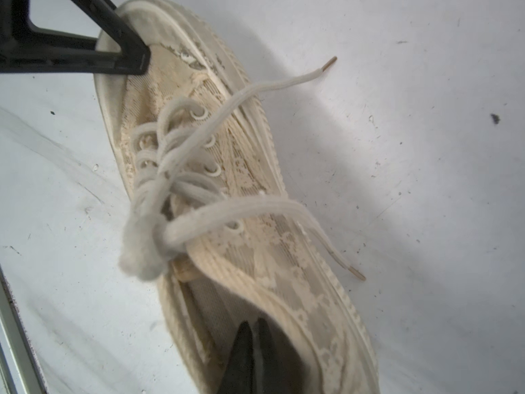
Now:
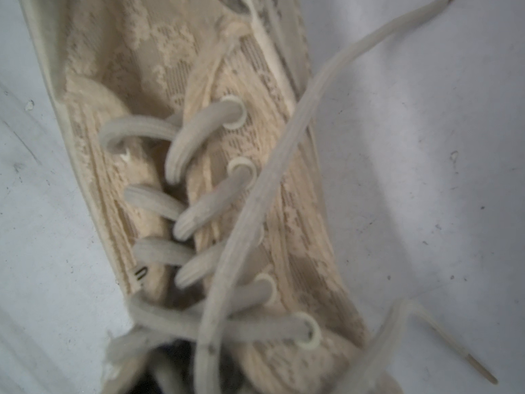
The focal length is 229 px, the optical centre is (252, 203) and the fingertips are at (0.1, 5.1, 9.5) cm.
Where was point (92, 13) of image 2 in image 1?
[133, 99]
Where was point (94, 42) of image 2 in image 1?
[135, 112]
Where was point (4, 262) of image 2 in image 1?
[77, 284]
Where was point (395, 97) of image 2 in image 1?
[324, 97]
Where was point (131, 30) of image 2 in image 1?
[154, 104]
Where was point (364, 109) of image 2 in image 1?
[308, 108]
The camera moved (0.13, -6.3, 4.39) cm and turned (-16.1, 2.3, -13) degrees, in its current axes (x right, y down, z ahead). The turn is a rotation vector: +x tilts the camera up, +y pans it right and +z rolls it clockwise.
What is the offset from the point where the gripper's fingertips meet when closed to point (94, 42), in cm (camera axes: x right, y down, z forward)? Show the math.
Match in image 1: (135, 112)
Lens distortion: small, but non-square pixels can throw off triangulation
Estimated depth ≈ 8.2 cm
Right of the camera ≈ -5.6 cm
Down from the camera ≈ -5.4 cm
Offset = (right, down, depth) - fingertips = (-5.6, -5.4, 8.2) - (0.1, 5.1, 9.5) = (-5.7, -10.5, -1.3) cm
Between the fingers? no
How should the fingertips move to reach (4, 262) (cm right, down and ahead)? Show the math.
Match in image 1: (77, 284)
Lens distortion: small
Corrected for the turn = (77, 284) rotated by (16.1, -2.3, 13) degrees = (62, 177)
Disparity in y = 177 - 262 = -85 px
Pixels from centre = 177 - 203 = -26 px
Depth = (focal length * move down - pixels from centre * move ahead) / disparity = (229 * (-6.3) - (-26) * 4.39) / (-85) = (-1442.7 - (-114.14)) / (-85) = -1328.56 / (-85) = 15.6 cm
Right of the camera ≈ -16.9 cm
Down from the camera ≈ 3.8 cm
Offset = (right, down, depth) - fingertips = (-16.9, 3.8, 15.6) - (0.1, 5.1, 9.5) = (-17.0, -1.3, 6.1) cm
Between the fingers? no
